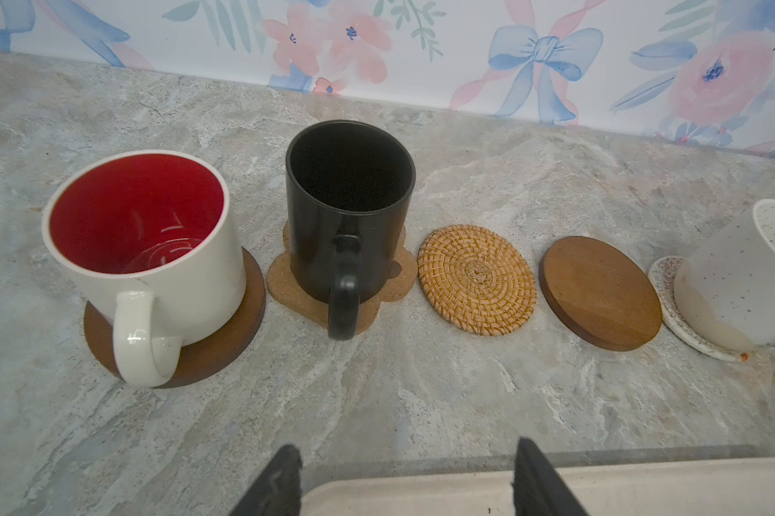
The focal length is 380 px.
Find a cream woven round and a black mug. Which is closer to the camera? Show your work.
Cream woven round: at (478, 282), depth ~ 32.1 cm
Black mug: at (351, 173), depth ~ 28.1 cm
Comparison: 28.1 < 32.1
Closer to the camera: black mug
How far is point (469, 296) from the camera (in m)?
0.310
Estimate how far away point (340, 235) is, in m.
0.218
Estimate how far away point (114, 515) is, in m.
0.194
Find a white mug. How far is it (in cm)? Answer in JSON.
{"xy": [139, 233], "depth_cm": 23.7}
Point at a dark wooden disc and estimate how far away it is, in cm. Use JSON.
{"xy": [601, 296], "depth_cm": 33.0}
